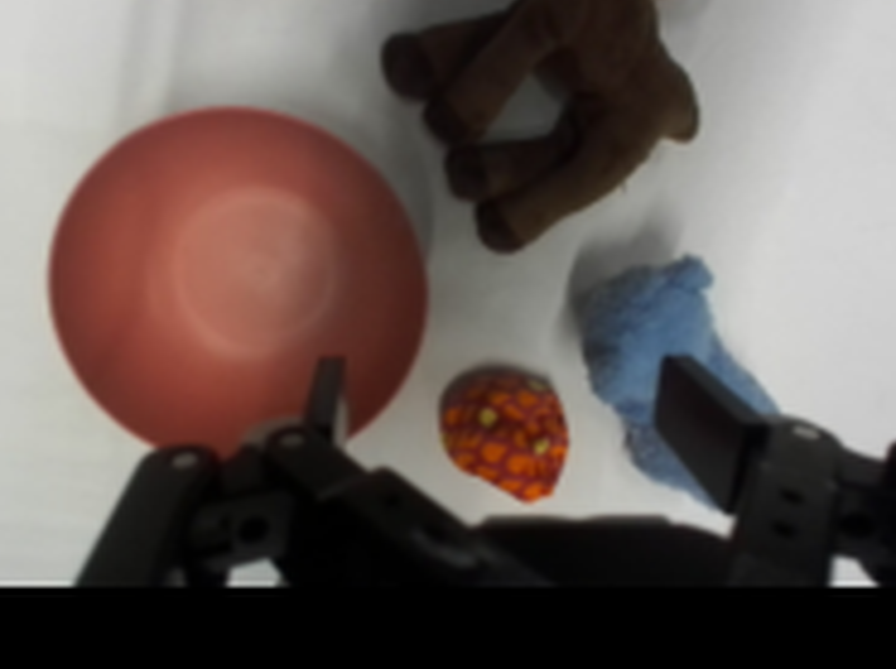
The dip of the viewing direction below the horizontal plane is 70°.
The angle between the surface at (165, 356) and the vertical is 37°.
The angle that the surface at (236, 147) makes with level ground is 58°.
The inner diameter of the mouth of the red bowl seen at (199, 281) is 6.5 inches.
